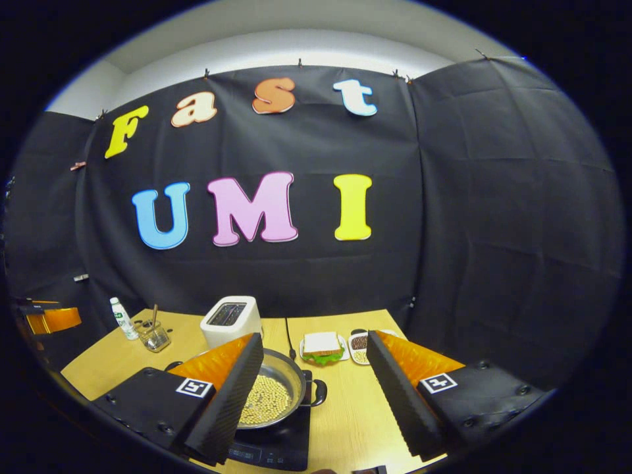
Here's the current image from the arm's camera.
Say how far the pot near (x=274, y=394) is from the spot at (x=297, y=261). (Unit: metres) about 0.636 m
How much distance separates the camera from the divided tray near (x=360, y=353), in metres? about 0.512 m
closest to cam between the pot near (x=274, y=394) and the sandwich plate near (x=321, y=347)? the pot
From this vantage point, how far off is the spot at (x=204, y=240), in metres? about 0.841 m
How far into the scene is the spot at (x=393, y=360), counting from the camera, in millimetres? about 92 mm
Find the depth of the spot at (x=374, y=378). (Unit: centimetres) about 41.2 cm
